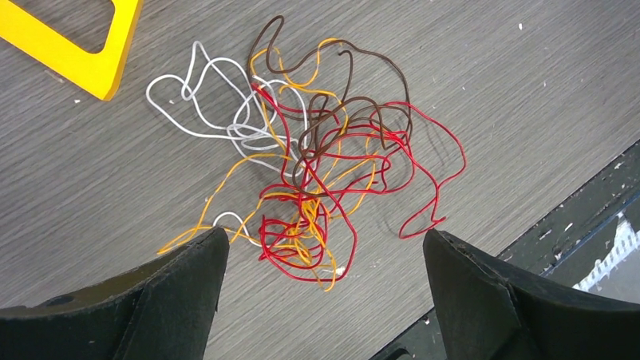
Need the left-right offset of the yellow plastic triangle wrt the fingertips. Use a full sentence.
Compared with the fingertips, the yellow plastic triangle sits off to the side by 145 millimeters to the left.
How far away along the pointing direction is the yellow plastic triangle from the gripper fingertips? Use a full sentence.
Projected onto the approach axis, the distance from the fingertips to the yellow plastic triangle comes to 109 millimeters.
